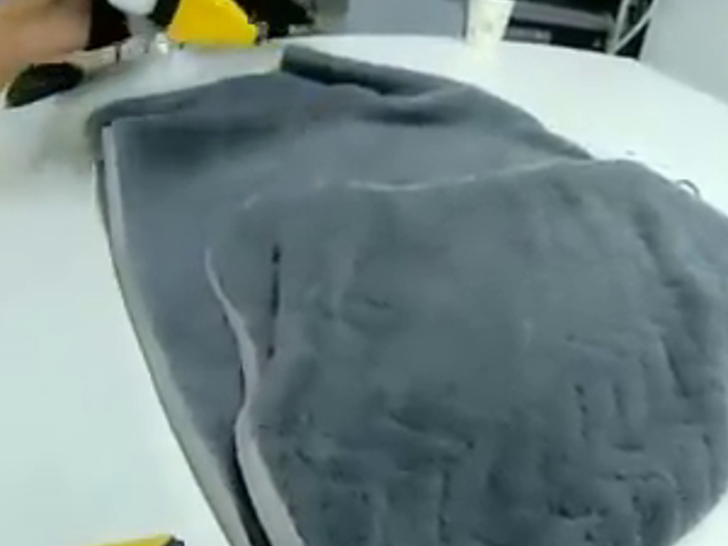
**Point x=435, y=3 or point x=571, y=488, farther from camera? Answer in a sentence.**
Between point x=435, y=3 and point x=571, y=488, the more distant from the lens is point x=435, y=3.

**Please determine whether point x=30, y=479 is closer to the camera than point x=590, y=309.**
Yes.

**Compute the depth of point x=209, y=297 in camera coordinates. Roughly is fine. Answer in a sentence.**
The z-distance from the camera to point x=209, y=297 is 21 cm.

**30 cm — is point x=719, y=370 closer than that to the camera?**
Yes.

**I want to know how far point x=590, y=309 is from point x=30, y=479. Roughly is fine. Answer in a sentence.**
In the real scene, point x=590, y=309 and point x=30, y=479 are separated by 22 cm, point to point.

